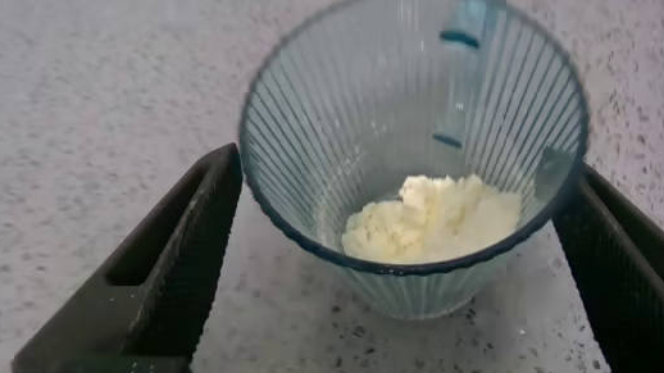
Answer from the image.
depth of pixel <559, 364>:
16 centimetres
pixel <315, 355> distance to camera:
18 centimetres
pixel <339, 367> observed depth:
18 centimetres
nearer item, pixel <237, 351> vs pixel <173, 254>:
Pixel <173, 254>
measured depth of pixel <635, 91>:
20 centimetres
pixel <601, 280> to pixel <173, 254> straight line:
9 centimetres
sensor-to-pixel <601, 280> distance:
9 centimetres
